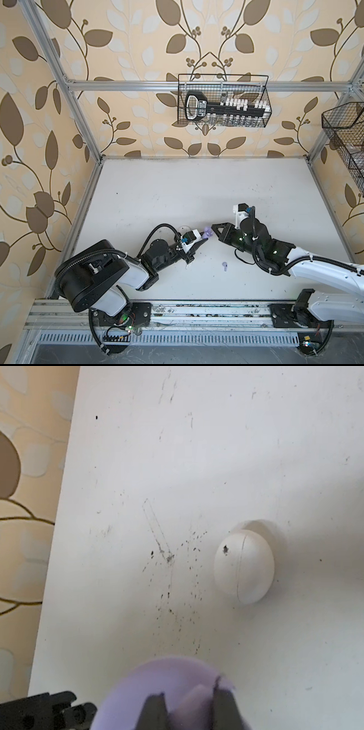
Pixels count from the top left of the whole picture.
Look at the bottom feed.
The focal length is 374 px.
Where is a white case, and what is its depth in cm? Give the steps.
Position in the image: (244, 565)
Opposite edges: (224, 593), (266, 539)
Span in the image = √((266 - 224)² + (593 - 539)²) = 68 px
Physical span ≈ 4.6 cm
Depth = focal length × physical span / span in the image = 374 × 4.6 / 68 = 25.3 cm
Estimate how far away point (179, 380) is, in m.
0.41
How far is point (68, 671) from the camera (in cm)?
48.3
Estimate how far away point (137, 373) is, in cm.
49.6
